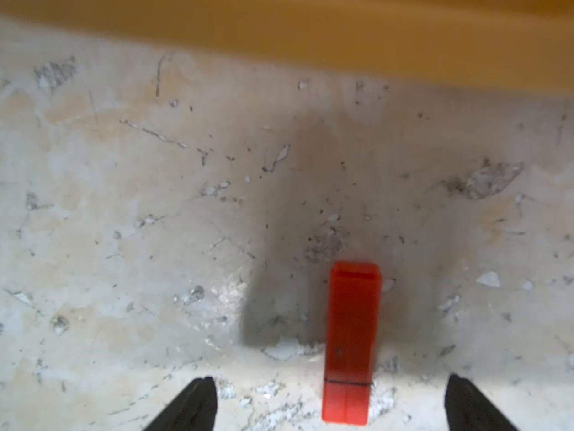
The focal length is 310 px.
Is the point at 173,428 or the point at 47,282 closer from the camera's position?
the point at 173,428

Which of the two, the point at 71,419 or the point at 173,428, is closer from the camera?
the point at 173,428

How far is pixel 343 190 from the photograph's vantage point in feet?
0.322

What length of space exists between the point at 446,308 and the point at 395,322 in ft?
0.059

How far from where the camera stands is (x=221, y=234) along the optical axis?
4.21 inches

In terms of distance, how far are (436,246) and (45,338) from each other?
0.486ft

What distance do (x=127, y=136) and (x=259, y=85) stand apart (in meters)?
0.046

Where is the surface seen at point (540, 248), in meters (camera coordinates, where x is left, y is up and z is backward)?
(-0.083, -0.010, -0.093)

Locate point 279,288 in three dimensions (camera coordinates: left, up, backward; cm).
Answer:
(0.2, -2.4, -10.8)

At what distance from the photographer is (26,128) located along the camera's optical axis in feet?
0.359

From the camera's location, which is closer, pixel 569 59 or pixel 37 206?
pixel 569 59

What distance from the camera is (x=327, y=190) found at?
99mm

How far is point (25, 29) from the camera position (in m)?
0.103

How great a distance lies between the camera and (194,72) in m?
0.098

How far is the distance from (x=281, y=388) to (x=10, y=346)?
0.347 feet

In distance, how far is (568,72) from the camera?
8.2 centimetres

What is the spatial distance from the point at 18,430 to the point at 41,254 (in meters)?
0.076

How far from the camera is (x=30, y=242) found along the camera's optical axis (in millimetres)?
118

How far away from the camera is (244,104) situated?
0.097 m

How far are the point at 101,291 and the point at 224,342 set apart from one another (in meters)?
0.048

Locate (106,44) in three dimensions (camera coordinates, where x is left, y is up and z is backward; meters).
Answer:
(0.054, 0.048, -0.100)
